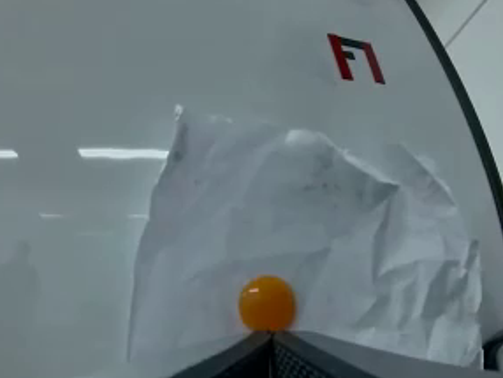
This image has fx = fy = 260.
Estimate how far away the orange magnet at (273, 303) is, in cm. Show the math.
Physical size ≈ 3.0 cm
Endpoints: (240, 303), (296, 303)
Size in the image = 296 - 240 = 56 px
Depth = focal length × physical size / size in the image = 260 × 3.0 / 56 = 13.9 cm
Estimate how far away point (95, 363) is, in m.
0.109
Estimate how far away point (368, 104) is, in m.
0.205
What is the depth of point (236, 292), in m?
0.136
